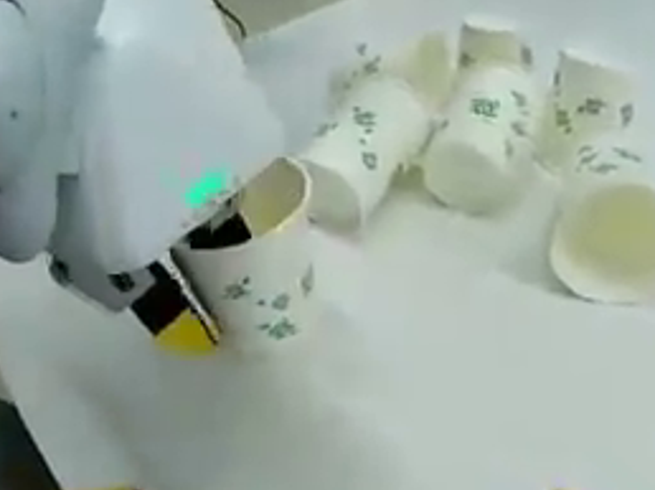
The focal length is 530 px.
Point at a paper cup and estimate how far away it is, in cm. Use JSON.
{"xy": [257, 285], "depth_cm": 23.9}
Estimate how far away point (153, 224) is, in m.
0.116
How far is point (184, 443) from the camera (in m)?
0.228
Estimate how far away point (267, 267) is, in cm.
23.5
